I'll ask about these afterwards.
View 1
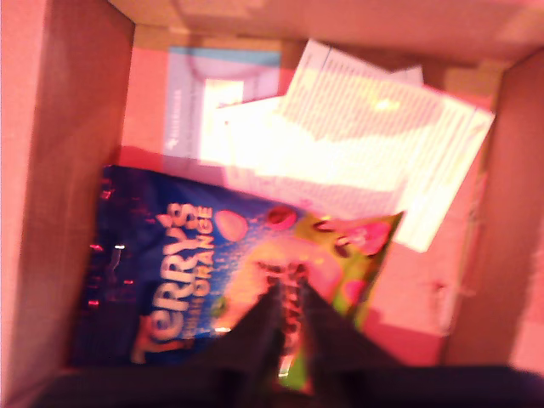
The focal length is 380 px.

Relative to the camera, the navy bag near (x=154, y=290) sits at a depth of 197 millimetres.
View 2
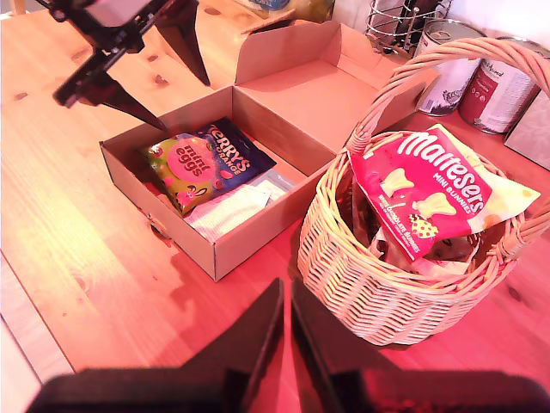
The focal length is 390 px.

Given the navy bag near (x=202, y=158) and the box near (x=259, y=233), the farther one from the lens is the navy bag.
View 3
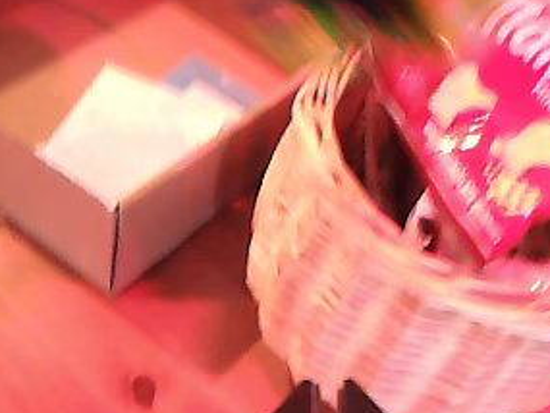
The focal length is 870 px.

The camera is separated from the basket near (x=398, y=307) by 325 millimetres.
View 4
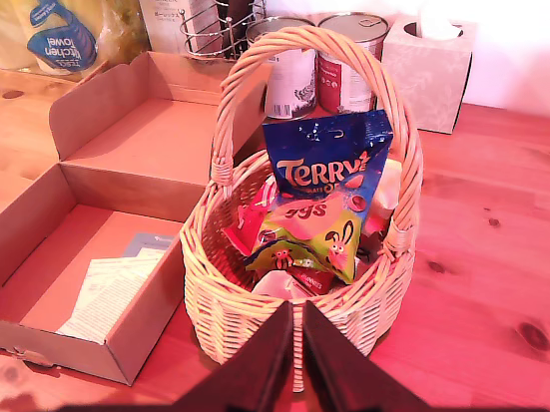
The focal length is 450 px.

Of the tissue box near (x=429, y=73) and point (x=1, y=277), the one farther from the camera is the tissue box near (x=429, y=73).
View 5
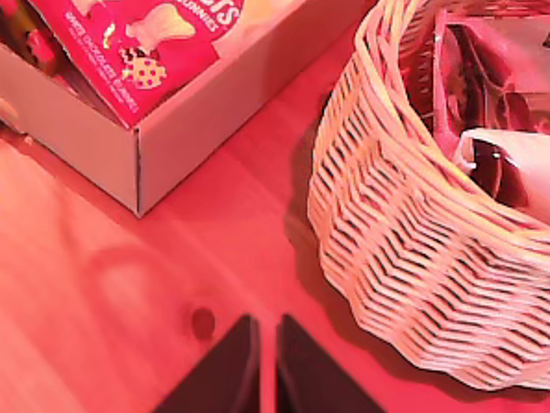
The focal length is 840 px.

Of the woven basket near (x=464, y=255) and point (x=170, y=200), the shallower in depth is the woven basket near (x=464, y=255).
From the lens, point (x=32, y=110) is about 403 millimetres away.
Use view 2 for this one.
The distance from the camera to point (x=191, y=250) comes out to 406 millimetres.
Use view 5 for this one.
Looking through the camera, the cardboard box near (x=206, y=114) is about 394 millimetres away.
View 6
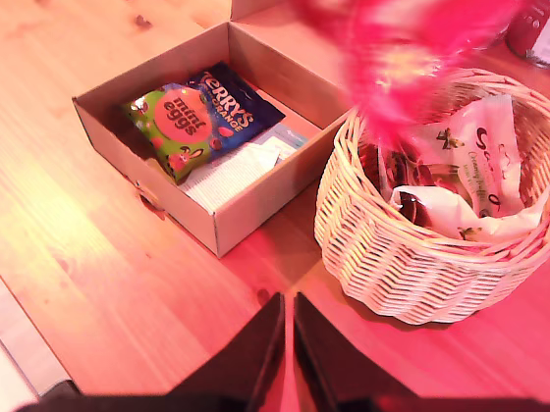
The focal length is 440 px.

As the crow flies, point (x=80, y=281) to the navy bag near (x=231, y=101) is 251 millimetres.
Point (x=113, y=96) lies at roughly 455 millimetres from the camera.
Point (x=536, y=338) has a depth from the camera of 366 millimetres.
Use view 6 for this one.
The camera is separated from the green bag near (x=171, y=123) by 459 millimetres.
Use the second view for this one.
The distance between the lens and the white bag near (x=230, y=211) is 475 millimetres.
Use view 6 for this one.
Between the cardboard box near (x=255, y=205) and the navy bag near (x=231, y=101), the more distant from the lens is the navy bag.
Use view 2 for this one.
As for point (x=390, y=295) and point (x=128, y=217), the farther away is point (x=128, y=217).
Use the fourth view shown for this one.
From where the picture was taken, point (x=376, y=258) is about 332 millimetres away.
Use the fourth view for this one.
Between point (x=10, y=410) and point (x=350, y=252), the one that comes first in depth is point (x=350, y=252).
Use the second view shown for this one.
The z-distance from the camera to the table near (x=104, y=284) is 398 millimetres.
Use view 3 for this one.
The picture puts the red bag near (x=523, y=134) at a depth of 361 millimetres.
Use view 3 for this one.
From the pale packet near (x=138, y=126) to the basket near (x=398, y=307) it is 235 millimetres.
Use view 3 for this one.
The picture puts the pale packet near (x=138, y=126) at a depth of 506 millimetres.
